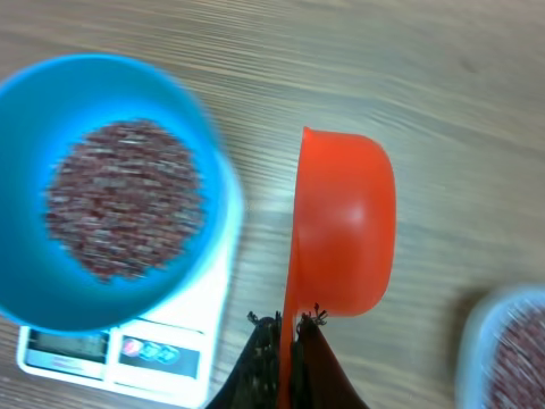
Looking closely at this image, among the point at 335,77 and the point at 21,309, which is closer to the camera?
the point at 21,309

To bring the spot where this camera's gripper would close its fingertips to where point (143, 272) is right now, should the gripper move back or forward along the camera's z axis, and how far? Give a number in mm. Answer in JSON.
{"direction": "forward", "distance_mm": 175}

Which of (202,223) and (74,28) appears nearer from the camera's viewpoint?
(202,223)

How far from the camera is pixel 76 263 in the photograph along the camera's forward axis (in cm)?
27.3

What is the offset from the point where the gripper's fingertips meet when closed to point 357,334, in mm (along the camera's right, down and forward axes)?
(64, 73, 205)

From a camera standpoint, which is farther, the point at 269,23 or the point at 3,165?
the point at 269,23

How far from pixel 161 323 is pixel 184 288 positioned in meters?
0.09

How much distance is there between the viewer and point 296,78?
1.064 ft

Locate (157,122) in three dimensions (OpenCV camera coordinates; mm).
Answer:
(-85, -61, 278)

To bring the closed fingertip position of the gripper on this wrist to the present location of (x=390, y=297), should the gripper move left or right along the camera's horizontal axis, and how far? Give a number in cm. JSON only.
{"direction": "right", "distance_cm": 9.2}

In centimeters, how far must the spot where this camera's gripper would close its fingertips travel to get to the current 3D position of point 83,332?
16.8

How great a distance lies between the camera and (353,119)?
317 mm

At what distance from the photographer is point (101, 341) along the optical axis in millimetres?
296

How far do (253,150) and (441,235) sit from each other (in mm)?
175

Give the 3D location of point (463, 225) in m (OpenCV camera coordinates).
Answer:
(0.162, 0.018, 0.301)

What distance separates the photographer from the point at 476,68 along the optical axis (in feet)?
1.03

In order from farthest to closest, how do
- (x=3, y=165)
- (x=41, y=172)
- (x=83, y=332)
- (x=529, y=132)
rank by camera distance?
1. (x=529, y=132)
2. (x=41, y=172)
3. (x=3, y=165)
4. (x=83, y=332)

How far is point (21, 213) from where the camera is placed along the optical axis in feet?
0.87

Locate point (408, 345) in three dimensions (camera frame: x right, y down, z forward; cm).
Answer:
(11.2, 11.6, 29.6)

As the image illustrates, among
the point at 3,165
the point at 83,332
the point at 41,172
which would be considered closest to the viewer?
the point at 83,332

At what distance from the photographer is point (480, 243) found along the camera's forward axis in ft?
0.98

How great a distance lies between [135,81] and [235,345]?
0.21 metres

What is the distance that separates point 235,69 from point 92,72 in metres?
0.13

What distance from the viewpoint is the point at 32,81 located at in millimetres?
234

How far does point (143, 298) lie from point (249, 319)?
9.1cm

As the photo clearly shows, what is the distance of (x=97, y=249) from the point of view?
10.69 inches

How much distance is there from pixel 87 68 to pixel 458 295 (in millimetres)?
319
